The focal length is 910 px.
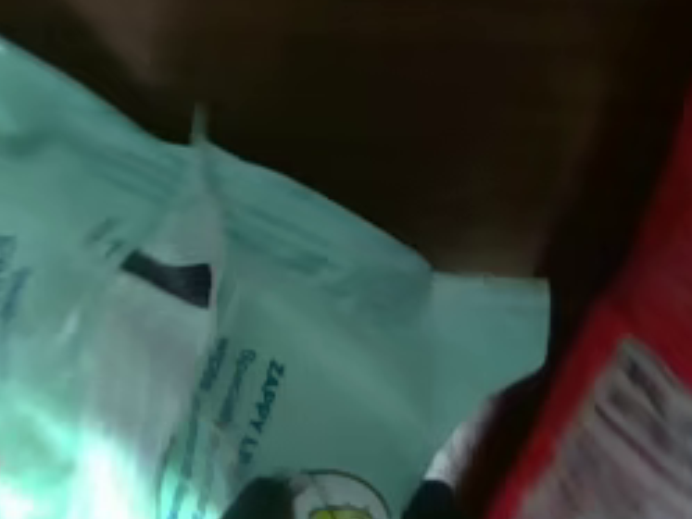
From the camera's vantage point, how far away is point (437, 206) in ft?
0.370

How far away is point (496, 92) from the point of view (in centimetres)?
10.8

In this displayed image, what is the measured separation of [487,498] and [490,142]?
4.9 centimetres

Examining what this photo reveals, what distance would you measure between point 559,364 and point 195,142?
0.054 m

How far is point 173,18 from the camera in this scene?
107mm

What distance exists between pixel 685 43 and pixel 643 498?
0.172 feet

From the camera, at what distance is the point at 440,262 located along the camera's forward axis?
0.377 feet

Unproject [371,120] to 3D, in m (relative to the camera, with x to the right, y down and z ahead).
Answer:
(0.003, -0.017, 0.110)

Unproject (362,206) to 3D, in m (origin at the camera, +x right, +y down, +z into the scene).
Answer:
(0.002, -0.007, 0.113)

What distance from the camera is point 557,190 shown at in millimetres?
112

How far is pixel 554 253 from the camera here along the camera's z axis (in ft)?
0.374

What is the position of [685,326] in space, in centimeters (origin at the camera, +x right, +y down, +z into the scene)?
(3.4, 0.7, 9.0)

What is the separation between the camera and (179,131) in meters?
0.111

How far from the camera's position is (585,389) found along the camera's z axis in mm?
101

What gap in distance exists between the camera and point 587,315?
11.6cm
